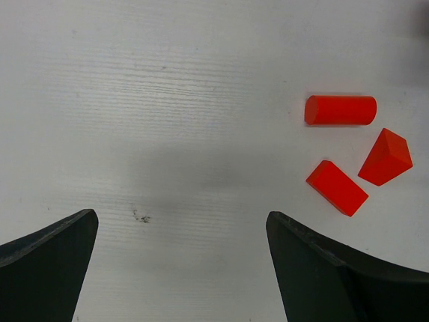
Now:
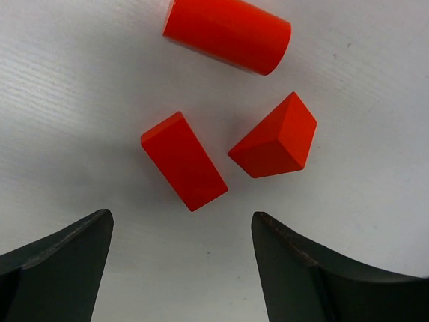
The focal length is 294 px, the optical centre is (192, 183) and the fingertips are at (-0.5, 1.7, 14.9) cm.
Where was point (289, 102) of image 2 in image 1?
[384, 134]
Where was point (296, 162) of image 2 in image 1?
[408, 164]
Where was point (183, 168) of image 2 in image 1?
[338, 190]
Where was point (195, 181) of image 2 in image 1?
[347, 196]
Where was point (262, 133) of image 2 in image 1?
[376, 155]
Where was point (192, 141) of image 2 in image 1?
[339, 172]
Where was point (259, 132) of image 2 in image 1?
[373, 156]
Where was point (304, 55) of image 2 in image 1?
[382, 108]
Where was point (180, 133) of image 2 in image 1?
[331, 170]
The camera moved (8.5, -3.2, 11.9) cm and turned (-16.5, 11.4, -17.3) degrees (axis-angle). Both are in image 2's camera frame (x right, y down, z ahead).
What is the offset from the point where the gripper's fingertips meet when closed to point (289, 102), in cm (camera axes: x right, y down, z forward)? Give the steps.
Same point in image 1: (384, 134)
Lens distortion: too large to triangulate
Depth ≈ 15.0 cm
Right of the camera = (x − centre x) × depth ÷ focal length = (289 − 192) × 15.0 ÷ 294 = 4.9 cm
Down from the camera = (y − centre y) × depth ÷ focal length = (102 − 183) × 15.0 ÷ 294 = -4.1 cm
From the fingertips = (right, down, depth) − fingertips = (4.9, -4.1, 15.0) − (-0.5, 1.7, 14.9) = (5.4, -5.8, 0.1) cm
Would the fingertips close on that exact spot? no
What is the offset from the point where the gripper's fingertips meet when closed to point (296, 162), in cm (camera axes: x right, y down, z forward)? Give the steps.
Same point in image 1: (408, 164)
Lens distortion: too large to triangulate
Depth ≈ 14.7 cm
Right of the camera = (x − centre x) × depth ÷ focal length = (296 − 192) × 14.7 ÷ 294 = 5.2 cm
Down from the camera = (y − centre y) × depth ÷ focal length = (162 − 183) × 14.7 ÷ 294 = -1.1 cm
From the fingertips = (right, down, depth) − fingertips = (5.2, -1.1, 14.7) − (-0.5, 1.7, 14.9) = (5.7, -2.8, -0.2) cm
Would the fingertips close on that exact spot? no
